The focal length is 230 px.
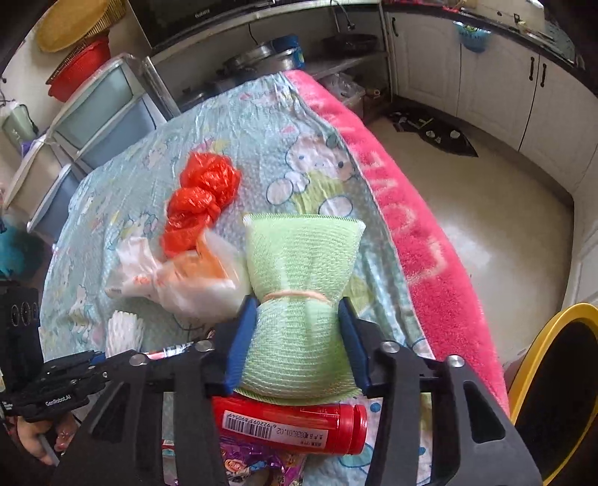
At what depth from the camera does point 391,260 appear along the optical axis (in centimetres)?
15.7

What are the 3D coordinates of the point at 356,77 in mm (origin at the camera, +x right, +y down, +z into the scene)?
(359, -1018, 1085)

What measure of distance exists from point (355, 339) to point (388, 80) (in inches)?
59.68

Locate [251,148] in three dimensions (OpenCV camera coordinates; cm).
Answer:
(-6.0, -12.8, 27.9)

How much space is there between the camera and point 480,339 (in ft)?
0.367

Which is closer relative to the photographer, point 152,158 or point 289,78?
point 152,158

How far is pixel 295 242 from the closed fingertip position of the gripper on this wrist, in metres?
0.041

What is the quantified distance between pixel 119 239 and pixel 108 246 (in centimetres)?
2.6

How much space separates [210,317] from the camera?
6.13 inches

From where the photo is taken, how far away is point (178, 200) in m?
0.188

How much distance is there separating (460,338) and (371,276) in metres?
0.081

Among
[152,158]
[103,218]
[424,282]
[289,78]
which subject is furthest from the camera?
[289,78]

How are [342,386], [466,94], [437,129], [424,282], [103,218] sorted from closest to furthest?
[342,386] → [424,282] → [103,218] → [466,94] → [437,129]

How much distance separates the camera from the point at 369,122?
45.13 inches

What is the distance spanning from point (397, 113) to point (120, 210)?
4.717 ft

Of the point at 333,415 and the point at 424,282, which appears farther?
the point at 424,282

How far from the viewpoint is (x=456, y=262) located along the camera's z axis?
0.487 feet

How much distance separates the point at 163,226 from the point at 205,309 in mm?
158

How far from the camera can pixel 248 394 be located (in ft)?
0.314

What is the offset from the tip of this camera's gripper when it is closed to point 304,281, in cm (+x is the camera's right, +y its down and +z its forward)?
(0.3, -1.7, -0.6)

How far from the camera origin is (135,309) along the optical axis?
0.642ft

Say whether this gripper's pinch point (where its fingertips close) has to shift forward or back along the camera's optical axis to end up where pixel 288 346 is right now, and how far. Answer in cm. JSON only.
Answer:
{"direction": "back", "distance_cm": 3.0}

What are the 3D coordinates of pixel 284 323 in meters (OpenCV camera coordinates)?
(-0.006, 0.038, 0.107)

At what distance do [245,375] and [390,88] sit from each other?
1.545 metres

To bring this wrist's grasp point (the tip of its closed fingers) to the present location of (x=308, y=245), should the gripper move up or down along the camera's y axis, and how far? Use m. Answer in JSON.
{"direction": "up", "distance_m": 0.036}

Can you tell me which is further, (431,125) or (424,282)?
(431,125)

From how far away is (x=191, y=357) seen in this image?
6.7 cm
